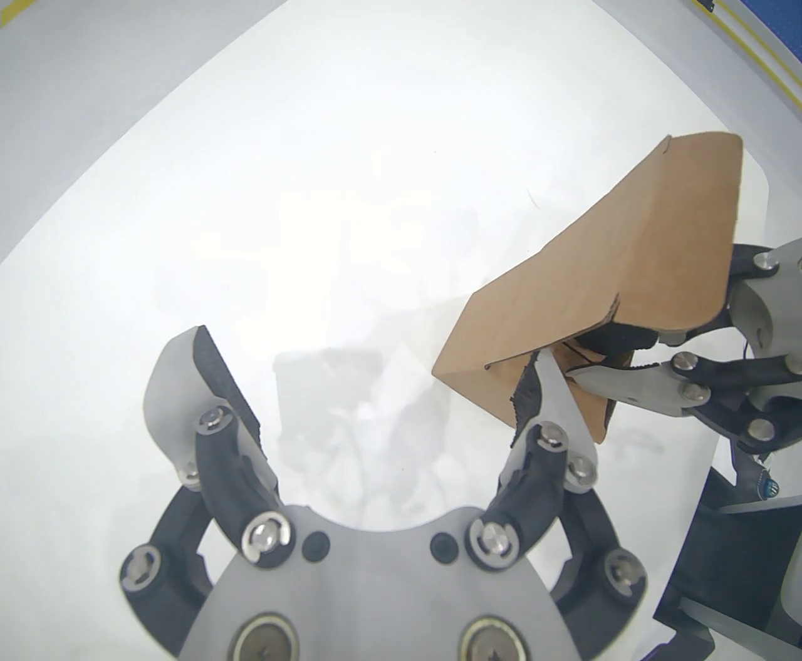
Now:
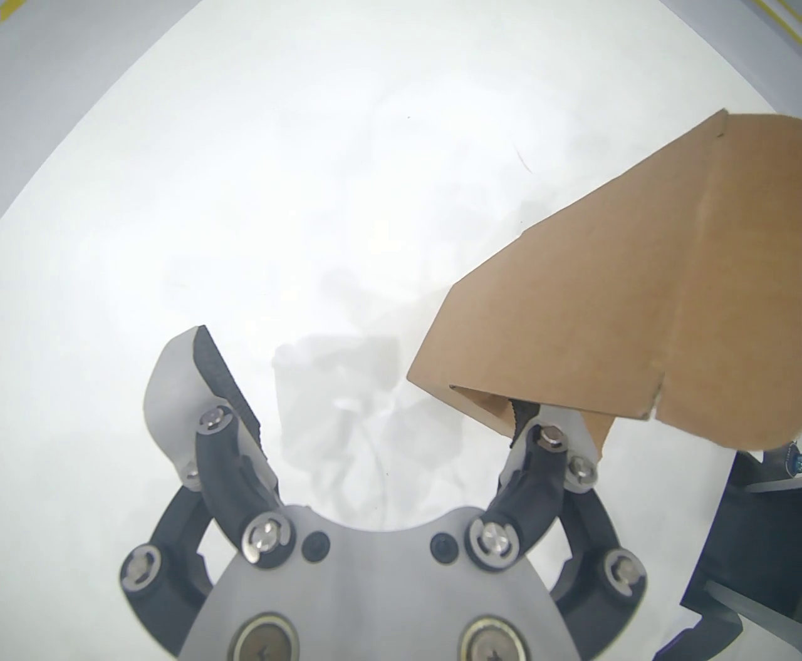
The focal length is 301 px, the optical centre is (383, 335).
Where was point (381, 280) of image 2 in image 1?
[392, 290]
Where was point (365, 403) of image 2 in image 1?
[370, 406]
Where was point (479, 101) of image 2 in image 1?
[491, 134]
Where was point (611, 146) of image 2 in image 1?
[608, 186]
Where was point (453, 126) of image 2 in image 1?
[466, 155]
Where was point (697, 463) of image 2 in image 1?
[673, 484]
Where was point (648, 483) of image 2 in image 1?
[627, 499]
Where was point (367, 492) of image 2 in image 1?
[366, 492]
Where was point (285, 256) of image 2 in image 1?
[304, 261]
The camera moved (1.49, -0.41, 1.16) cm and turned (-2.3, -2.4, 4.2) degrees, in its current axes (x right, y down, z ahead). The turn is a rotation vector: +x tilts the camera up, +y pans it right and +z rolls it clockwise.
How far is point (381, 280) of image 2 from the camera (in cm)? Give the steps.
Match in image 1: (392, 290)
Lens distortion: small
Without the rotation = (392, 290) rotated by (2.3, 2.4, -4.2) degrees = (401, 276)
Disparity in x = 401 - 381 = 20 px
Pixels from centre = 401 - 383 = 18 px
Depth = (focal length × move right - pixels from centre × move ahead) / disparity = (301 × 1.49 - 18 × 1.16) / 20 = (448.49 - 20.88) / 20 = 427.61 / 20 = 21.4 cm
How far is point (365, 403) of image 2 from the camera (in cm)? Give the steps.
Match in image 1: (370, 406)
Lens distortion: small
Without the rotation = (370, 406) rotated by (2.3, 2.4, -4.2) degrees = (387, 394)
Disparity in x = 387 - 365 = 22 px
Pixels from centre = 387 - 383 = 4 px
Depth = (focal length × move right - pixels from centre × move ahead) / disparity = (301 × 1.49 - 4 × 1.16) / 22 = (448.49 - 4.64) / 22 = 443.85 / 22 = 20.2 cm
